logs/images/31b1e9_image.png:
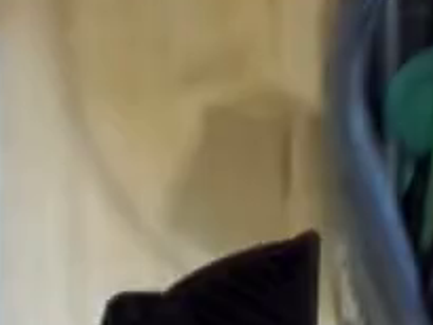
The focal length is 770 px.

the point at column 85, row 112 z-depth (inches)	13
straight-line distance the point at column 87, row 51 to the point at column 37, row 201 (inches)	3
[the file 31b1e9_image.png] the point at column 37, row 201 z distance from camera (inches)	14
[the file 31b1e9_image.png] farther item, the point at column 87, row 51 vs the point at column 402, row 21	point at column 87, row 51
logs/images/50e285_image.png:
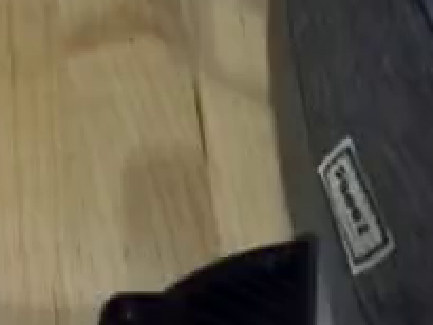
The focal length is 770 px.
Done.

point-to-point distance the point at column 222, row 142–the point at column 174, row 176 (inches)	1
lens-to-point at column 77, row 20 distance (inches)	12
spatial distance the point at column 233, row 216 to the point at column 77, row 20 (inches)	4
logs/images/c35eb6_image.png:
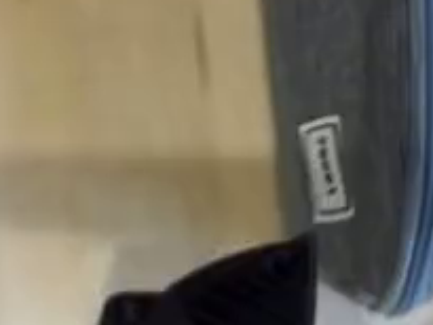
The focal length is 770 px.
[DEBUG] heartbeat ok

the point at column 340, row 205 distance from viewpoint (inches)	10
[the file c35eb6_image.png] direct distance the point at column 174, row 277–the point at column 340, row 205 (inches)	3
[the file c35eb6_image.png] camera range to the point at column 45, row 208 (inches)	12
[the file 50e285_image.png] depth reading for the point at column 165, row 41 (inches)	12
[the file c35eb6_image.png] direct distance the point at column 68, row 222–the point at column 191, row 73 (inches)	3
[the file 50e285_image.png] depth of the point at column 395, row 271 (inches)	8
